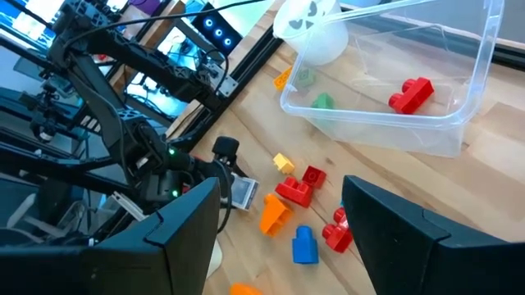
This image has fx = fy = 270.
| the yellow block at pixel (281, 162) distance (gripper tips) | 42.5 centimeters |
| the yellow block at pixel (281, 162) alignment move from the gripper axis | right by 3.0 centimeters, down by 16.1 centimeters |
